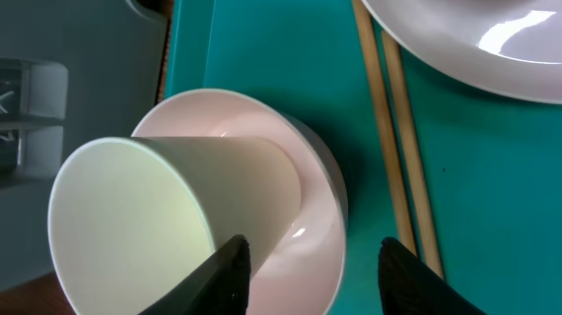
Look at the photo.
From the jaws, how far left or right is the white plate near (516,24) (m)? 0.082 m to the right.
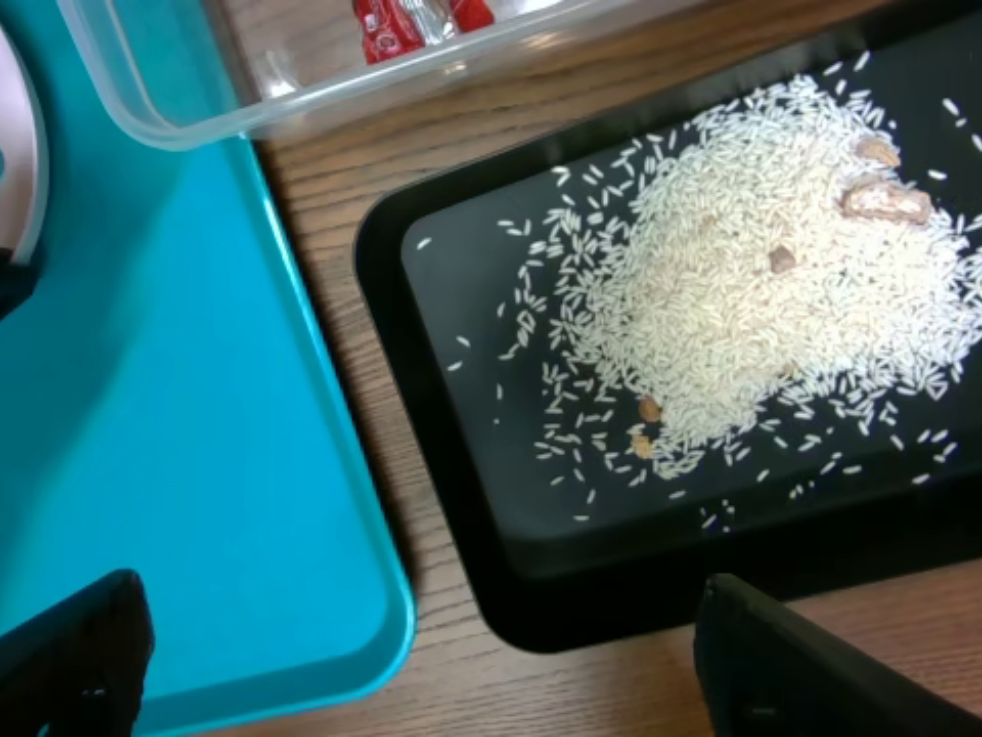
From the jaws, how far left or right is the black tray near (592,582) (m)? 0.074 m to the right.
